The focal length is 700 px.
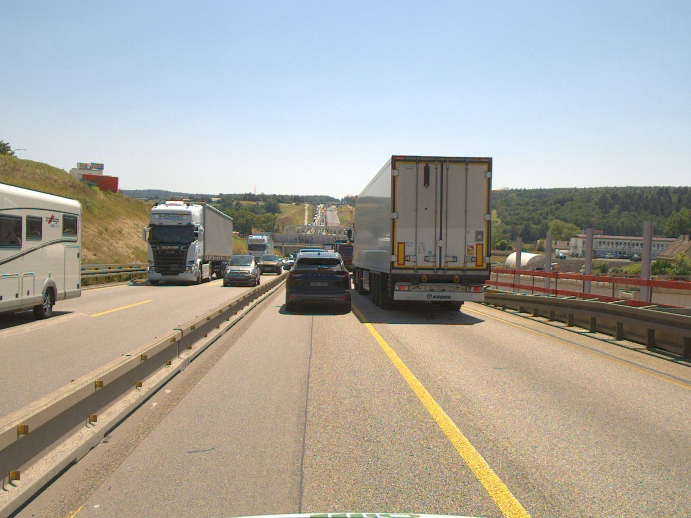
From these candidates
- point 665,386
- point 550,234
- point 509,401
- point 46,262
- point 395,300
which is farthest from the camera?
point 550,234

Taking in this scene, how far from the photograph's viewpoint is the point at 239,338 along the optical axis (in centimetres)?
1260

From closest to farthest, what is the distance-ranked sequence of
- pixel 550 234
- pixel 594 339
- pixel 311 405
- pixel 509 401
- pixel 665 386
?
pixel 311 405, pixel 509 401, pixel 665 386, pixel 594 339, pixel 550 234

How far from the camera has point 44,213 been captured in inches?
594

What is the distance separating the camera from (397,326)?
15.5 m

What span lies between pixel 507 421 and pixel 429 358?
3.99 meters

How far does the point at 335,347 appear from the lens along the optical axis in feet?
38.1

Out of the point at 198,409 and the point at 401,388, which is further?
the point at 401,388

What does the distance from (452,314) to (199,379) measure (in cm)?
1114

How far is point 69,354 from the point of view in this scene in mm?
10236

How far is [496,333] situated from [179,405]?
882cm

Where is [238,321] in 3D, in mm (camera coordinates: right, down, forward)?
(-2438, 1361, 15861)

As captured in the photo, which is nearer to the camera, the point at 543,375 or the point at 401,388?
the point at 401,388

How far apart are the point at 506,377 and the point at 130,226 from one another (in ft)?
219

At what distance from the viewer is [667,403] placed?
298 inches

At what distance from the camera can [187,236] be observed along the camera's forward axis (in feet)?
116

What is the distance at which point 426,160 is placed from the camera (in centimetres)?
1756

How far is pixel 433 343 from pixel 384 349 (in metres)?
1.49

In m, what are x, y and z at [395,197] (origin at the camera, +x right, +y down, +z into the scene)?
(1.25, -1.48, 17.52)

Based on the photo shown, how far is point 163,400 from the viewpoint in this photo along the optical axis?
23.5 feet

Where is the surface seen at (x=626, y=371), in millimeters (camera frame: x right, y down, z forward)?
(3908, 1487, 9802)

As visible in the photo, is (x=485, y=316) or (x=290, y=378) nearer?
(x=290, y=378)

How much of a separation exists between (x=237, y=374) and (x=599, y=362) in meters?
5.47
